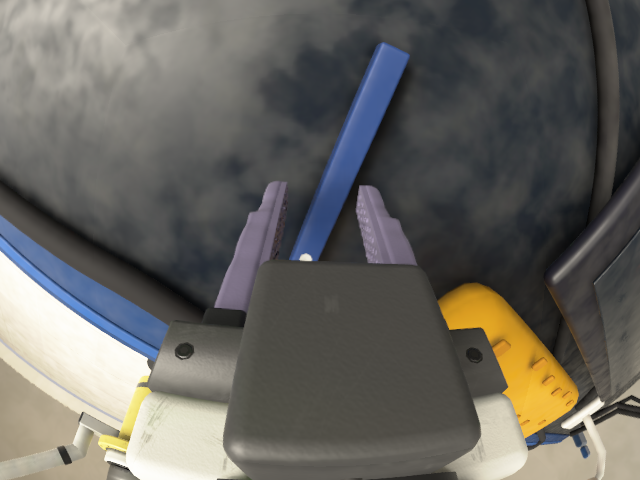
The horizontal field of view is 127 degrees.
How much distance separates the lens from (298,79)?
0.151 meters

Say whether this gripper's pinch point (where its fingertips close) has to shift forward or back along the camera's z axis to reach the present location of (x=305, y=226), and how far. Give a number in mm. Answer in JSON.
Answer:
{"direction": "forward", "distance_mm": 22}

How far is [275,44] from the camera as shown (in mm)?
139

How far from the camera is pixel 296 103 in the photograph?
0.520ft

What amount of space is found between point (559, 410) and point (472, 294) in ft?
1.413

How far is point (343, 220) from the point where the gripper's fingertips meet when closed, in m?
0.040

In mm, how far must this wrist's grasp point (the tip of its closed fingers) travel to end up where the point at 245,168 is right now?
56

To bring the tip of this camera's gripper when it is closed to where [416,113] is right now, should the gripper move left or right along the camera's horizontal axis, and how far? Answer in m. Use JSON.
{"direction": "right", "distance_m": 0.059}

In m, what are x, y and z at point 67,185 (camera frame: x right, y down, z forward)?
(-0.214, -0.046, 0.175)

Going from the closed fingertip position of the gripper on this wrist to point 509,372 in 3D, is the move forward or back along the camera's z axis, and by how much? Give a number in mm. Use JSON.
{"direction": "forward", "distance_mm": 35}

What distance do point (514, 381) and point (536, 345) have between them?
42 mm

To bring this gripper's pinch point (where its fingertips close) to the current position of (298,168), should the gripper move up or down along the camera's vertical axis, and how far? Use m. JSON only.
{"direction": "up", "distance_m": 0.020}

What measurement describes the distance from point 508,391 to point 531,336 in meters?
0.065

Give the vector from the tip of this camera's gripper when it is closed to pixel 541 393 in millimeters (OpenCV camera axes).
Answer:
(278, 219, 84)

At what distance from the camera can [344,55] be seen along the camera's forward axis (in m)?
0.143

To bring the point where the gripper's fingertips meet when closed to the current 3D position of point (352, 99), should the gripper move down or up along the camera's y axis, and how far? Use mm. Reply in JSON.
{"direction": "up", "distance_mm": 58}

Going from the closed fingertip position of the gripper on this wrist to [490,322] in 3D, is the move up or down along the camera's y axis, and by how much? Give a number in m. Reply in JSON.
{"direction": "down", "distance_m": 0.086}

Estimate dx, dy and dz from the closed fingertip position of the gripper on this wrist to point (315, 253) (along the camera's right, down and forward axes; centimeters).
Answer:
(-0.5, 3.5, 3.2)

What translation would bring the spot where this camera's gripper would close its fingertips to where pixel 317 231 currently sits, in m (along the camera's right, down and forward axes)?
(-0.003, 0.020, 0.023)

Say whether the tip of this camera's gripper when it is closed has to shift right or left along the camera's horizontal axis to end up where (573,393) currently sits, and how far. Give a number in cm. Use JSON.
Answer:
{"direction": "right", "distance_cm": 45.5}
